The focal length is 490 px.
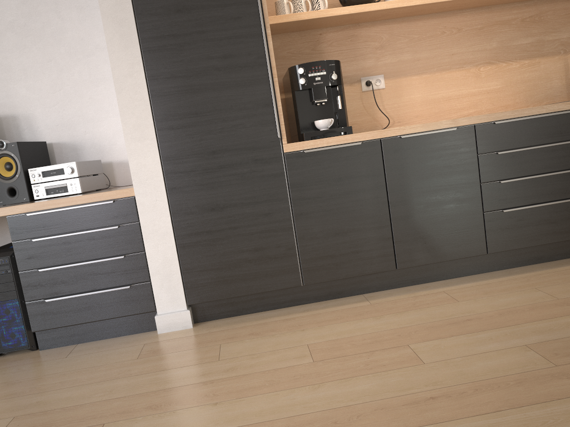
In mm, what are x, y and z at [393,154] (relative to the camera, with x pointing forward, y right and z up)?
(2522, 553, 303)

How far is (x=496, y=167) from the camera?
258 cm

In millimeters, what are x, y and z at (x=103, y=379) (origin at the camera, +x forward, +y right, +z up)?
(2036, -747, -685)

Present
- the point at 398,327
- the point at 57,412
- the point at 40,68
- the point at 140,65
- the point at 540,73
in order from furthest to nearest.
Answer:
1. the point at 540,73
2. the point at 40,68
3. the point at 140,65
4. the point at 398,327
5. the point at 57,412

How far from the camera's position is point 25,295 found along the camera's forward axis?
243 centimetres

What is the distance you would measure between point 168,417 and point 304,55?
2.19 meters

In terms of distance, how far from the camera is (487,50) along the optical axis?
3.11 meters

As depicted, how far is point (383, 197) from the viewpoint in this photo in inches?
100

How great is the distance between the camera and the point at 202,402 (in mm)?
1717

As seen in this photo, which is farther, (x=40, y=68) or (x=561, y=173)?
(x=40, y=68)

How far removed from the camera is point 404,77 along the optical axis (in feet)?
10.1

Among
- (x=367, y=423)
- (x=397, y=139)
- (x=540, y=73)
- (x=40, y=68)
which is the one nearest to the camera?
(x=367, y=423)

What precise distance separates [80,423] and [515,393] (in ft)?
4.66

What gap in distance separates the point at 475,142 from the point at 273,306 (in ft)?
4.45

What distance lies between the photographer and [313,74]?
254 centimetres

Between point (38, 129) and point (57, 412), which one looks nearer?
point (57, 412)

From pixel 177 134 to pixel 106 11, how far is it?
654 millimetres

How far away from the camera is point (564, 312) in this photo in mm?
2011

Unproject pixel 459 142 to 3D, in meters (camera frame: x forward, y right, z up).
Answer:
(2.55, 0.90, 0.37)

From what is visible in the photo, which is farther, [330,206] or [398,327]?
[330,206]

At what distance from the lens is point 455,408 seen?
1.45 metres

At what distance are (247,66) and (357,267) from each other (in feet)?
3.79

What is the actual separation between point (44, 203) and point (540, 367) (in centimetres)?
221
